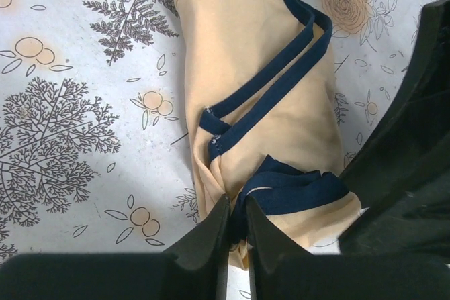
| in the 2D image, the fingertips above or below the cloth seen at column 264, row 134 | below |
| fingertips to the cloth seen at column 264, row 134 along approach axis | 2.8 centimetres |
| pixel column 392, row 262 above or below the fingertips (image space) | below |
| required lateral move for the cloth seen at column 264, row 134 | right |
